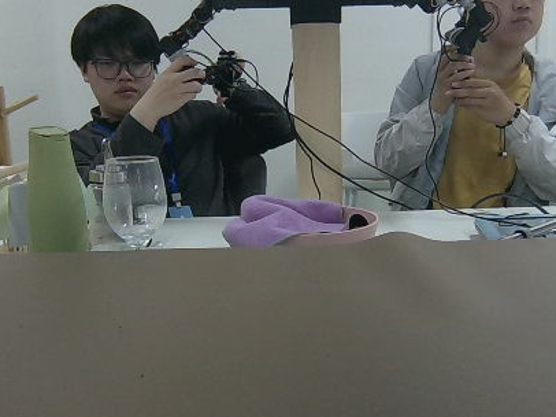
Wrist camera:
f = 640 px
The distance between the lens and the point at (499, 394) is 14.1 inches.
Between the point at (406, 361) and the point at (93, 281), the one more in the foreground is the point at (406, 361).
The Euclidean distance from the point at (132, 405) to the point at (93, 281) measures 10.0 inches.
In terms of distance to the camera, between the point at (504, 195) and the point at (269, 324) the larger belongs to the point at (504, 195).
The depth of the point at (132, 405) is 14.3 inches.
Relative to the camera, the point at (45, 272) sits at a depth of 25.0 inches.
